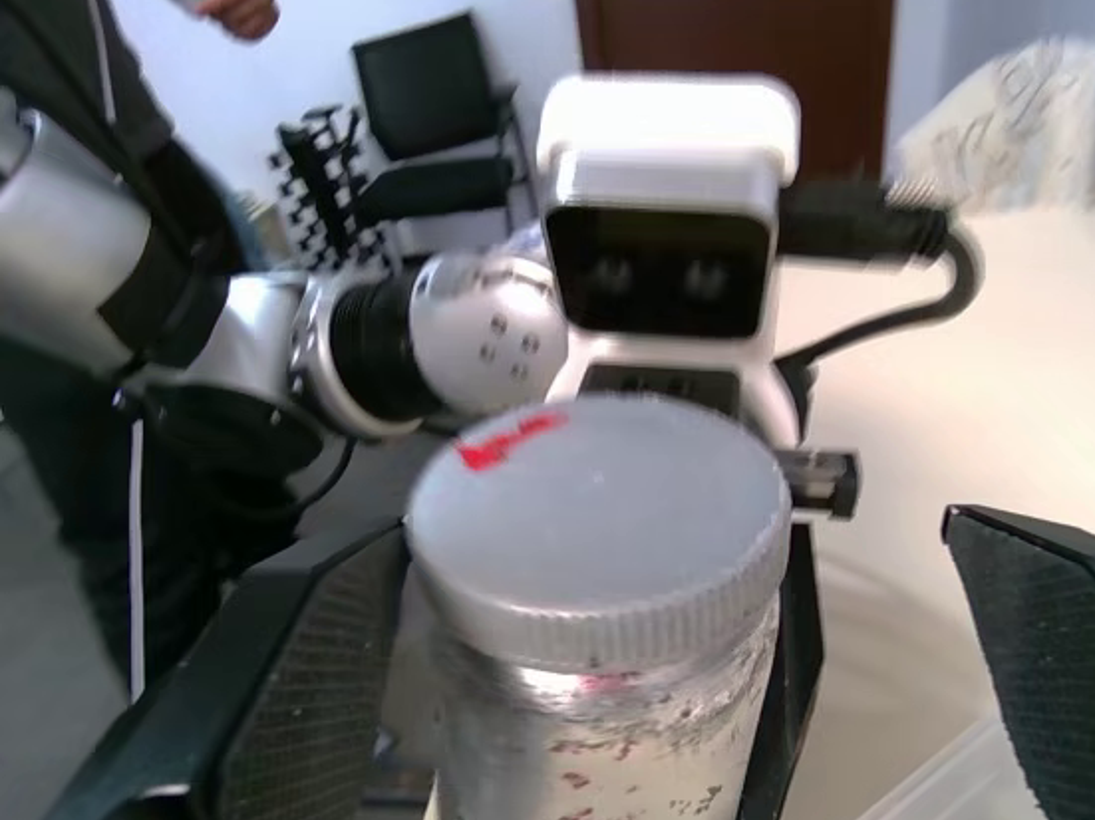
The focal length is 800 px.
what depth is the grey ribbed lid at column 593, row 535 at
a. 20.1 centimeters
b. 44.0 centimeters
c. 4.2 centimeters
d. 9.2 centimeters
d
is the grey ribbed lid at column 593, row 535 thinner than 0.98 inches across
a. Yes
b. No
b
